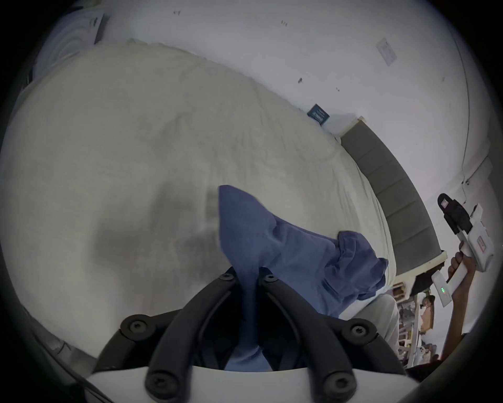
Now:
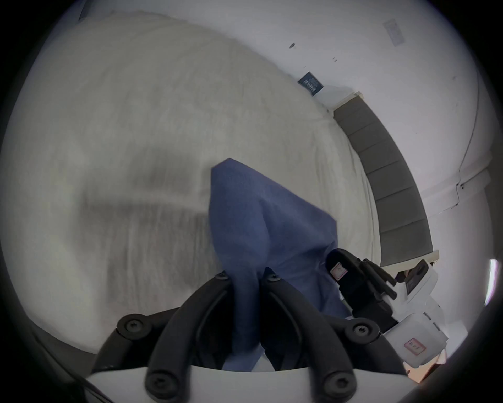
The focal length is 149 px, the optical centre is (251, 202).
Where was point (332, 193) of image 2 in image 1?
[352, 219]
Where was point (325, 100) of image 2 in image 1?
[332, 128]
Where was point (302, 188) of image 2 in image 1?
[334, 219]
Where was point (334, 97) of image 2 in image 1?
[339, 124]
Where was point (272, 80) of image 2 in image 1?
[295, 124]
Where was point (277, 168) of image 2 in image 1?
[318, 208]
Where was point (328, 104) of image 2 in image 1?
[335, 132]
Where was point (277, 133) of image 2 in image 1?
[313, 179]
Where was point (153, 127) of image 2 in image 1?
[247, 185]
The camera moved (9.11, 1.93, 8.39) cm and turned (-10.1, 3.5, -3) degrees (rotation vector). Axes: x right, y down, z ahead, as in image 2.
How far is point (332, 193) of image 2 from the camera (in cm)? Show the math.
Match in image 1: (352, 219)
Lens distortion: too large to triangulate
Estimated depth ~ 35.7 cm
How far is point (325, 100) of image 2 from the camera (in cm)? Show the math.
Match in image 1: (332, 128)
Lens distortion: too large to triangulate
Estimated depth ~ 92.0 cm
